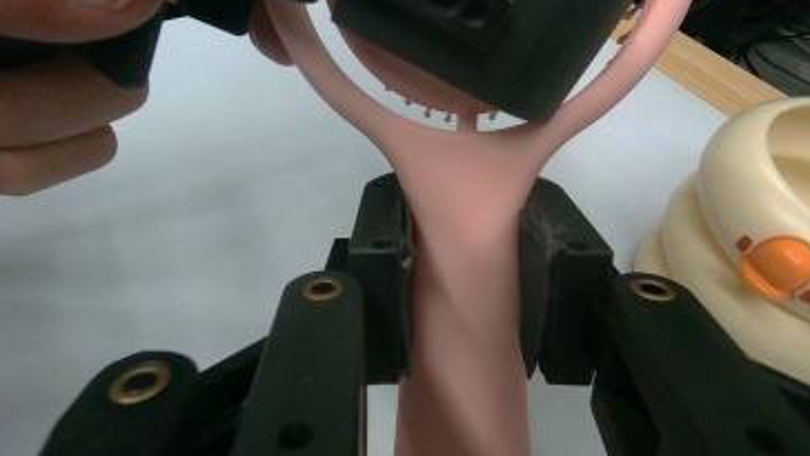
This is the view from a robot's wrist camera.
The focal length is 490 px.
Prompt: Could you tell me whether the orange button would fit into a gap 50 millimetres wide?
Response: Yes

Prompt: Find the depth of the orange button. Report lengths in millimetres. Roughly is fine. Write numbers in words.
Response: One hundred forty-nine millimetres

